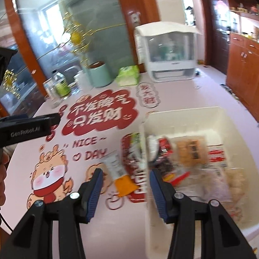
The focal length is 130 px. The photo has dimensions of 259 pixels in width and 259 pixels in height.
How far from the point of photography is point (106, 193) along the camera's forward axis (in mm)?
274

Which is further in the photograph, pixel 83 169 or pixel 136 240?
pixel 83 169

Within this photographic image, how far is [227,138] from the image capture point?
0.267m

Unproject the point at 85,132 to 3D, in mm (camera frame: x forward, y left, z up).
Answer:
(441, 159, -8)

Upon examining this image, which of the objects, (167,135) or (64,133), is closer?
(167,135)

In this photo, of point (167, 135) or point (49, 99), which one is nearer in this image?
point (167, 135)

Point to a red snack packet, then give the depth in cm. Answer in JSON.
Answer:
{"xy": [165, 146], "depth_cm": 29.2}

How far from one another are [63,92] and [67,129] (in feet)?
1.074

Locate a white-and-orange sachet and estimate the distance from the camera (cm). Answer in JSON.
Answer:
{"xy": [119, 174], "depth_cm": 29.0}

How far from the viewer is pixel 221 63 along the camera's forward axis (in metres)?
2.031

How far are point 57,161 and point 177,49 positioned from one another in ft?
2.222

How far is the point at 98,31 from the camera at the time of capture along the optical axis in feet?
1.755

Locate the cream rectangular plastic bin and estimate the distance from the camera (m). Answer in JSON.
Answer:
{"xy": [183, 118], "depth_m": 0.310}

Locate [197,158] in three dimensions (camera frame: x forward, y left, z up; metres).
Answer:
(0.243, -0.149, -0.061)

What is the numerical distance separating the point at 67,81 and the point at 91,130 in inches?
19.23

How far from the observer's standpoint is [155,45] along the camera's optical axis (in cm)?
45.7

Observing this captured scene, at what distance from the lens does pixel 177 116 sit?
0.306 meters

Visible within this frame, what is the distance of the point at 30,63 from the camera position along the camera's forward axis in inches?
21.70

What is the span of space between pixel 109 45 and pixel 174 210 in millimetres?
782

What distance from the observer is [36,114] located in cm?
67.3
